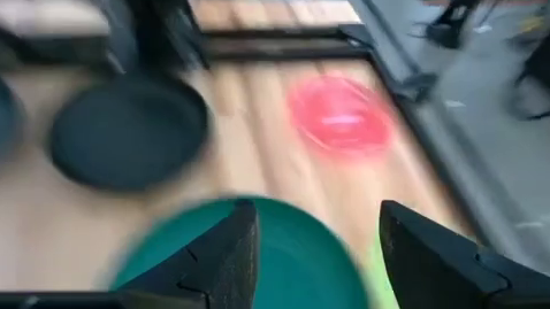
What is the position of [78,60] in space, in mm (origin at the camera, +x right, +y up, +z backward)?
(-275, 133, -531)

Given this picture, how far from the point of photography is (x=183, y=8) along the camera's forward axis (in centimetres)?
52.9

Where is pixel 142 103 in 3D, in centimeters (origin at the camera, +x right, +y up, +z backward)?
(-18.0, 6.9, -51.2)

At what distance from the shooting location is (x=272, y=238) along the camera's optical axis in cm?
40.3

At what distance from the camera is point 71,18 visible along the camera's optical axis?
59.4cm

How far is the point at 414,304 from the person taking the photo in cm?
8.4

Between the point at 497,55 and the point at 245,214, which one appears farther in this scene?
the point at 497,55

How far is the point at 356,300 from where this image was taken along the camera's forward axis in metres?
0.365

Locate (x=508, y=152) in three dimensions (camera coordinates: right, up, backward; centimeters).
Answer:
(120.3, 1.2, -186.5)

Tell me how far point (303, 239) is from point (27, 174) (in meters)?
0.324

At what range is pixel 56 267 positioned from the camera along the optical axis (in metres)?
0.382

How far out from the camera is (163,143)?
1.579 feet

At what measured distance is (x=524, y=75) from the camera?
2.259 meters

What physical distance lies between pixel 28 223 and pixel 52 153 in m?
0.081

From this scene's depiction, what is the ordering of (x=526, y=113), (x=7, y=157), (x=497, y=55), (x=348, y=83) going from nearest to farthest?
1. (x=7, y=157)
2. (x=348, y=83)
3. (x=526, y=113)
4. (x=497, y=55)

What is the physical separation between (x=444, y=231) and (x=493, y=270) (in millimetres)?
19

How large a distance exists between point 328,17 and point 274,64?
0.607ft

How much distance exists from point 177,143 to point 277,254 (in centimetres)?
19.6

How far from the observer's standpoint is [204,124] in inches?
19.53

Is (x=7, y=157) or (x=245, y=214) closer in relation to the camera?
(x=245, y=214)

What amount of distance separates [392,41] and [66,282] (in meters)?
2.280

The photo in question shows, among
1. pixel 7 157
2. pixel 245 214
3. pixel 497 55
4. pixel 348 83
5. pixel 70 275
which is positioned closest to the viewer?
pixel 245 214

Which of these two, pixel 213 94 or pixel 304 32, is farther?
pixel 304 32
